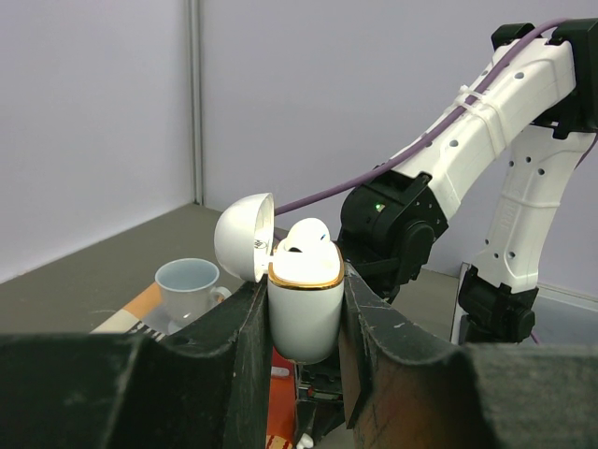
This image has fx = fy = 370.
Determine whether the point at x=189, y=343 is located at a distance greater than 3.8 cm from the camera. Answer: Yes.
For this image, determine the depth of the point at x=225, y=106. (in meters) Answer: Around 0.93 m.
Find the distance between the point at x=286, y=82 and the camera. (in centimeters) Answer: Around 84 cm.
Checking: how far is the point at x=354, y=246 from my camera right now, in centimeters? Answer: Around 34 cm.
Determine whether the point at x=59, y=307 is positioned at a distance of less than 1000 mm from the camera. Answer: Yes.
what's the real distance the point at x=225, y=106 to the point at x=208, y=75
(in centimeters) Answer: Around 9 cm.
